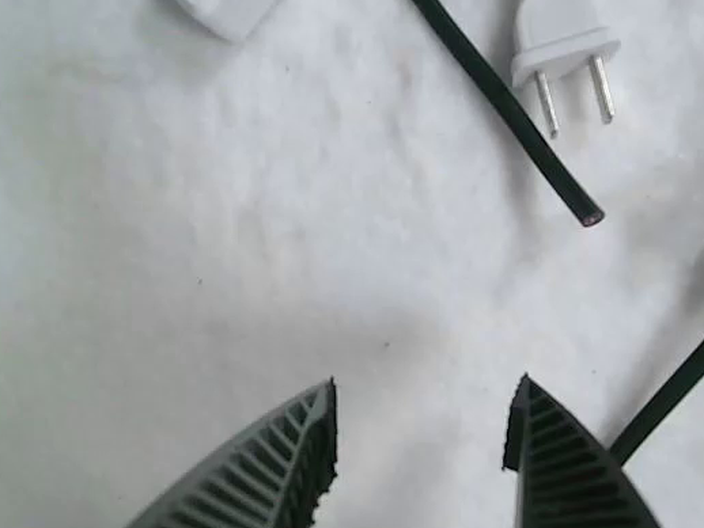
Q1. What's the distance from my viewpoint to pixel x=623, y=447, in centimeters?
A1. 13.5 centimeters

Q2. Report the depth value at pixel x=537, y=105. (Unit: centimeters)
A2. 14.3 centimeters

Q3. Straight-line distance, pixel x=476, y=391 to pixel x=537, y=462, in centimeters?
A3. 4.9 centimeters

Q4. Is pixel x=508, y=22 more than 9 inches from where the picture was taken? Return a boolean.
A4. false

